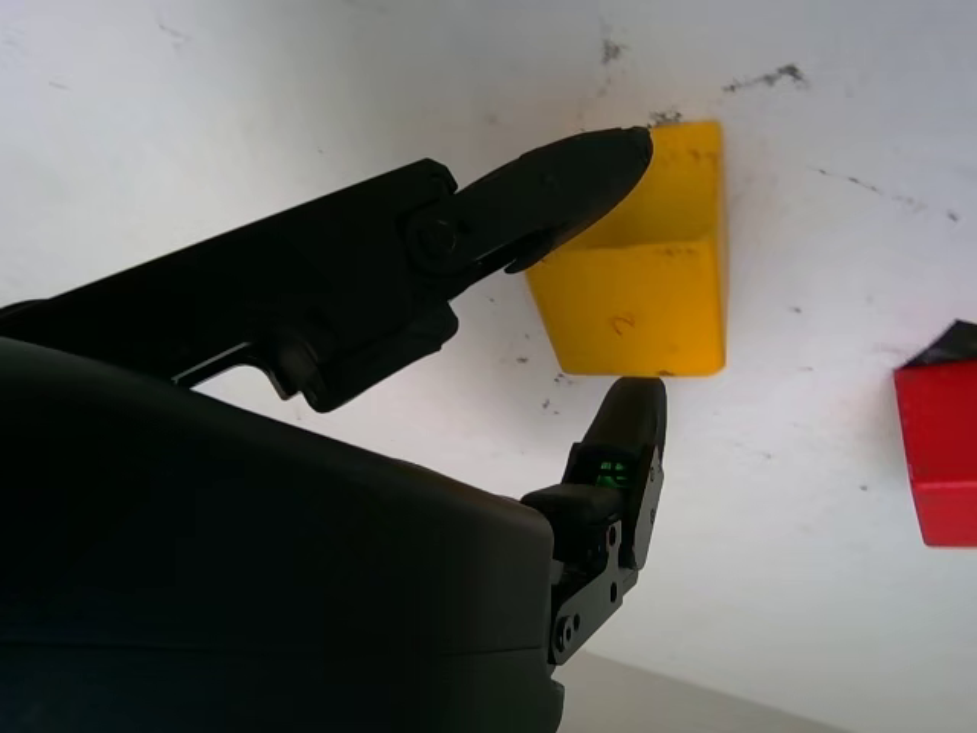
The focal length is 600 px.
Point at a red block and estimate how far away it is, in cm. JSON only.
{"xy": [938, 451], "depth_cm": 18.3}
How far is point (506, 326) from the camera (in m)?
0.244
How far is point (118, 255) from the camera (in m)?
0.275
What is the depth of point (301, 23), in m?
0.164
